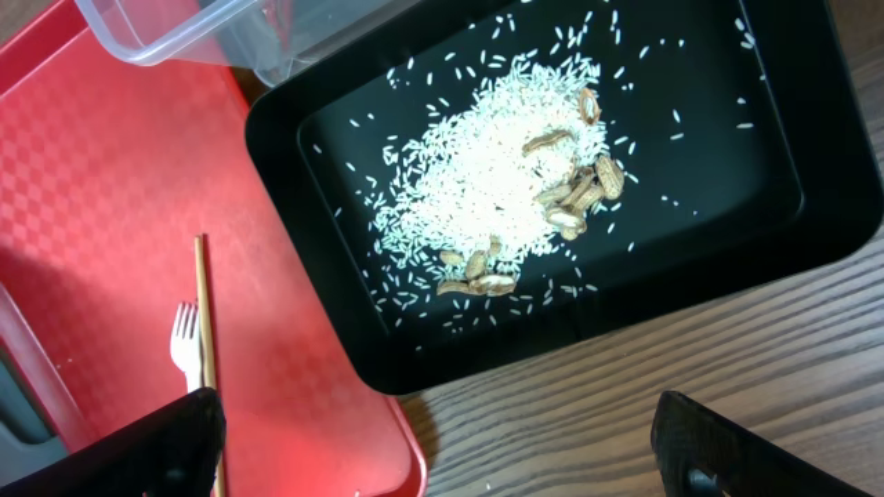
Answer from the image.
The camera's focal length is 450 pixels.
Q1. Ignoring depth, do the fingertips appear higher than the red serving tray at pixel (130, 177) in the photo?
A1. no

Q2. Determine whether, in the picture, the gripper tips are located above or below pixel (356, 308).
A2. below

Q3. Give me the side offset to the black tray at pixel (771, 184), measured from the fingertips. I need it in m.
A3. right by 0.173m

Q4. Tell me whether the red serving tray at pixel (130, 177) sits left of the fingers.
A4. yes

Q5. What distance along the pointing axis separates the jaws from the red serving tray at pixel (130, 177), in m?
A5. around 0.233m

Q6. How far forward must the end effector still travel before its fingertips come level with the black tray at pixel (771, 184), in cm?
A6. around 15.4cm

